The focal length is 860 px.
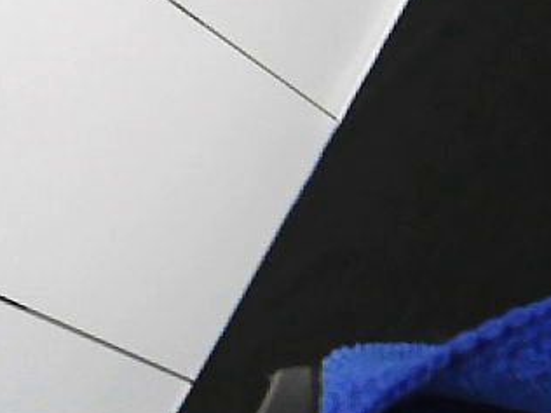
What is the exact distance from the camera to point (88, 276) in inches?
30.98

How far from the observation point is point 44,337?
2.539ft

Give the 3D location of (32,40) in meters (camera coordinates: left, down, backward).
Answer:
(0.203, -0.139, -0.737)

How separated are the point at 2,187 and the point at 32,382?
6.87 inches

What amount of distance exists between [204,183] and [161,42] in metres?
0.14

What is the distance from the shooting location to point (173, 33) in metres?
0.79

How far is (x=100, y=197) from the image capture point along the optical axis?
780 mm

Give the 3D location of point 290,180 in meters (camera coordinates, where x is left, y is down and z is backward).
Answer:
(-0.015, -0.026, -0.859)

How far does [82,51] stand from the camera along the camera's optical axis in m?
0.76

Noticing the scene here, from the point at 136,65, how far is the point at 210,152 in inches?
4.15

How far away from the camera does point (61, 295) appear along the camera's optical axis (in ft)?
2.56

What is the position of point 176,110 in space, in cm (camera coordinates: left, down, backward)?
(9.0, -8.8, -79.8)

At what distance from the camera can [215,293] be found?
84.2cm

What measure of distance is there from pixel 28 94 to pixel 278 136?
0.774 ft

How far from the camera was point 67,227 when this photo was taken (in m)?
0.77

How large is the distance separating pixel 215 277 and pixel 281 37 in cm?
24.2

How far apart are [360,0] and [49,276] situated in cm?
40.2

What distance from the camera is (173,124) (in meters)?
0.80
